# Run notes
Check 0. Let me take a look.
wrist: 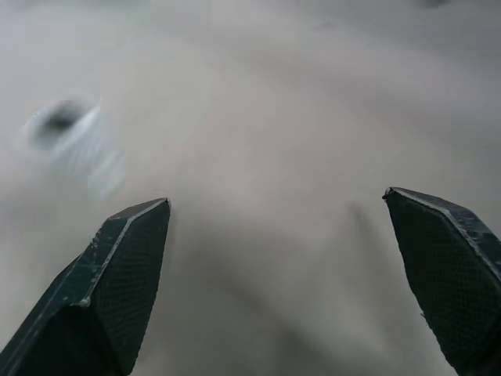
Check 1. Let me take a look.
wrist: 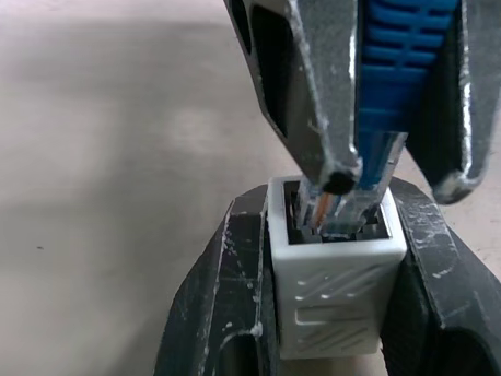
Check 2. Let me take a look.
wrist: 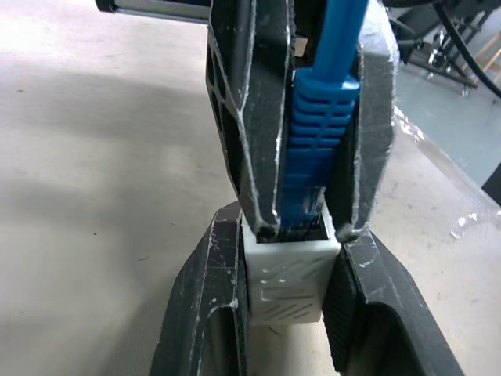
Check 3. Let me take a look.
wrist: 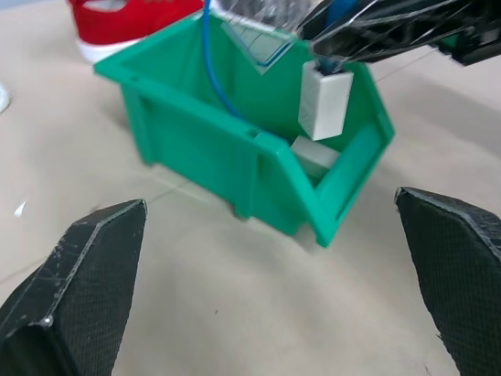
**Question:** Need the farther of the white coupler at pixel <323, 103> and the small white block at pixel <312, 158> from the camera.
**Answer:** the small white block

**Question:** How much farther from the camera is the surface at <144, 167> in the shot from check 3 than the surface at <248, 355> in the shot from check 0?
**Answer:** 0.189 metres

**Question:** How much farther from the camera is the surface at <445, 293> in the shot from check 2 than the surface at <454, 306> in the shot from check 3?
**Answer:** 0.032 metres

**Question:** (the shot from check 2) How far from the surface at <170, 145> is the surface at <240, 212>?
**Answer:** roughly 0.064 metres

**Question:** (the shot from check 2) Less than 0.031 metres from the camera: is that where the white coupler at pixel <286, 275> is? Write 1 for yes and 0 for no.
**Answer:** 0

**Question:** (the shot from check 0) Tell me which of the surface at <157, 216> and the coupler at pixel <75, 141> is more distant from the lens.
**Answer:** the coupler at pixel <75, 141>

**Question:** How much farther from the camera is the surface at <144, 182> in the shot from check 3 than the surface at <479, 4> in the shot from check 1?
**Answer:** 0.210 metres

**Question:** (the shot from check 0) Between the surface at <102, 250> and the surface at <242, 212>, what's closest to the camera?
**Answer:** the surface at <102, 250>

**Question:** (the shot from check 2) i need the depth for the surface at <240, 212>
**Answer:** roughly 0.080 metres

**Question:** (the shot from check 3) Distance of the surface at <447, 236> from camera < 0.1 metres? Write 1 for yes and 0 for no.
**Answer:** 1

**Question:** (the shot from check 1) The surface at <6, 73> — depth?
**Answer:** roughly 0.142 metres

